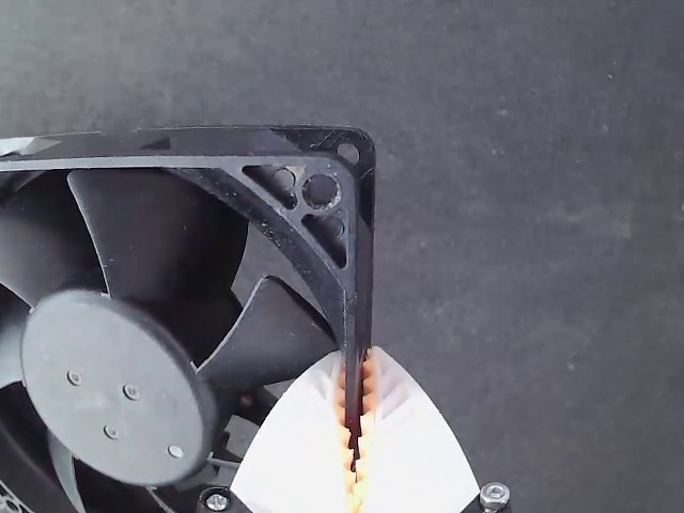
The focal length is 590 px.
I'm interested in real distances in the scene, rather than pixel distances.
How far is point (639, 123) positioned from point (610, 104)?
17 mm

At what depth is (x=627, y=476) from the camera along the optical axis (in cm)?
25.0

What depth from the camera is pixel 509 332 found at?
0.26 metres

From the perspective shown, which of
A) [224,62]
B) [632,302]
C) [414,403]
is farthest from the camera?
[224,62]

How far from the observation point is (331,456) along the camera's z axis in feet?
0.40

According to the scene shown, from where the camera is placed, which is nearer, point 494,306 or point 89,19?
point 494,306

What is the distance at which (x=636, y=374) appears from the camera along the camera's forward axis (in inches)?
9.67

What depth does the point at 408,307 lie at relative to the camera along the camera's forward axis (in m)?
0.27

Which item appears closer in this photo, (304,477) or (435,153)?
(304,477)

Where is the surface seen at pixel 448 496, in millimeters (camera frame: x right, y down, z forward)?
(20, 46, 109)

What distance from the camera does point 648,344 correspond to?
243mm

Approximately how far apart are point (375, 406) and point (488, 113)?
16.1cm

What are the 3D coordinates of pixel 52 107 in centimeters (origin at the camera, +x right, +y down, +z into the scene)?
(-18.1, -9.9, 30.3)

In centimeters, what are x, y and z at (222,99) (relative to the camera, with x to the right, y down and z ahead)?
(-6.3, -8.4, 27.7)

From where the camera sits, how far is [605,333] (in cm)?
24.8

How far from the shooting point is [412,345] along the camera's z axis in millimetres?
269

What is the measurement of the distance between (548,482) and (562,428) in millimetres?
30

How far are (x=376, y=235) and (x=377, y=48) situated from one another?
8.8cm

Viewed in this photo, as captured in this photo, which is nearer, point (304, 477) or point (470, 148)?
point (304, 477)

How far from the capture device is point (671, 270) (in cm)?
23.7

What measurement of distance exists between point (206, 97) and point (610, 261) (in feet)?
0.69

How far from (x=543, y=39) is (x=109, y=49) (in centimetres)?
23.4

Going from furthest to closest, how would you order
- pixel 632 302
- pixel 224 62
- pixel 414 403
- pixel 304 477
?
1. pixel 224 62
2. pixel 632 302
3. pixel 414 403
4. pixel 304 477
